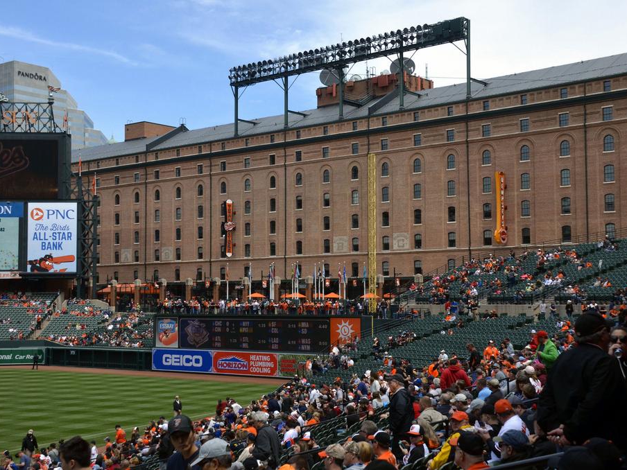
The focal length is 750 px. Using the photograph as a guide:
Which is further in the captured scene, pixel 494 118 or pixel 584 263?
pixel 494 118

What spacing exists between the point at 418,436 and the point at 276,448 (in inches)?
154

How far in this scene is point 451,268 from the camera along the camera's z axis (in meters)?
70.5

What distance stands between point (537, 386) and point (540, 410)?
6.97 metres

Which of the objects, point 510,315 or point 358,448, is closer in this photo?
point 358,448

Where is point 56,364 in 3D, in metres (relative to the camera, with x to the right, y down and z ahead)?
(-23.70, 11.93, 69.84)

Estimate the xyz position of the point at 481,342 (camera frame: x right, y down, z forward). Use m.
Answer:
(8.84, 5.65, 39.55)

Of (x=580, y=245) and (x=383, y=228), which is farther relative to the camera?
(x=383, y=228)

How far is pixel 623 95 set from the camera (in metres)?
61.9

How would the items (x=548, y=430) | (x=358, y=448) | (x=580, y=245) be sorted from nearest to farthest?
(x=548, y=430)
(x=358, y=448)
(x=580, y=245)

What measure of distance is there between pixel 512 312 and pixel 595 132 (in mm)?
24688

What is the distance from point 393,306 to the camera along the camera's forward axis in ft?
183

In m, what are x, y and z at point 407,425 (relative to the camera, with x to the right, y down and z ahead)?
(1.55, 3.15, 12.41)

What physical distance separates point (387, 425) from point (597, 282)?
3110 cm

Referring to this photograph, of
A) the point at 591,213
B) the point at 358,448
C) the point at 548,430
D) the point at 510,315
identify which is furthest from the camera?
the point at 591,213

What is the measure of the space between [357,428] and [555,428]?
993 cm

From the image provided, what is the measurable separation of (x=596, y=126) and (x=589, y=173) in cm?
400

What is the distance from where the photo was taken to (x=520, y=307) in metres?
45.8

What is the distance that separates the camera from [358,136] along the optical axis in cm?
7856

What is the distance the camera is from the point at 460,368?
1846 centimetres

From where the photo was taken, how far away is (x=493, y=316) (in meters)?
44.7

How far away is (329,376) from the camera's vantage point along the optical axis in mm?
43959

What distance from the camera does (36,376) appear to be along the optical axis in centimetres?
5855
